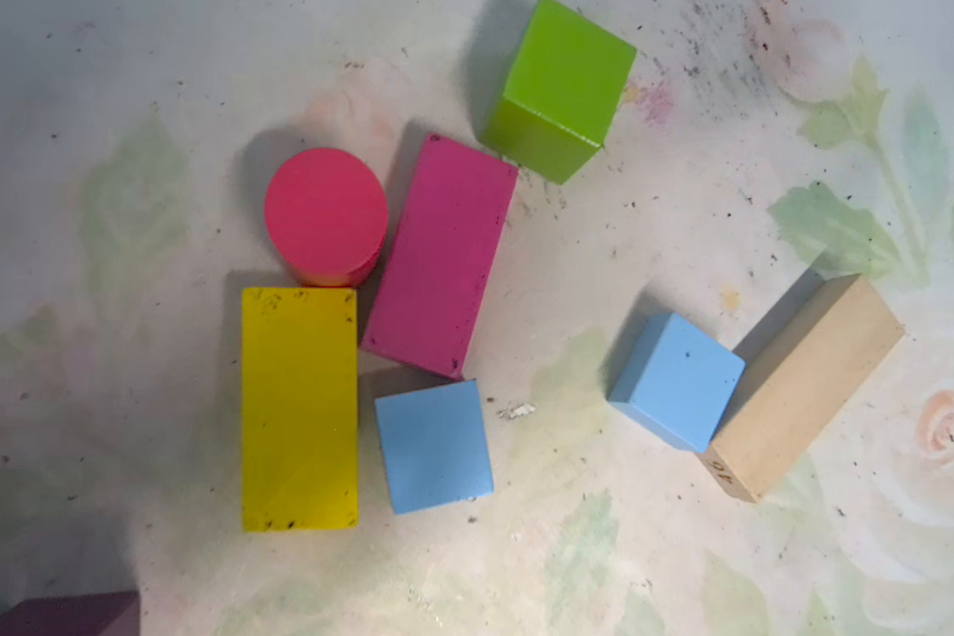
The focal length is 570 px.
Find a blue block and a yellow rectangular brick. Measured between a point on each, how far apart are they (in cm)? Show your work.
Blue block: at (678, 378), depth ≈ 16.7 cm
Yellow rectangular brick: at (297, 320), depth ≈ 14.7 cm
Difference across the image ≈ 10.6 cm
Depth difference = 16.7 - 14.7 = 2.0 cm
Total distance = sqrt(difference across the image^2 + depth difference^2) = sqrt(10.6^2 + 2.0^2) = 10.8 cm
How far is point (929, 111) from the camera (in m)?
0.205
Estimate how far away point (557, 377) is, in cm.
17.5
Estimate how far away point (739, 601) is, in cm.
18.4
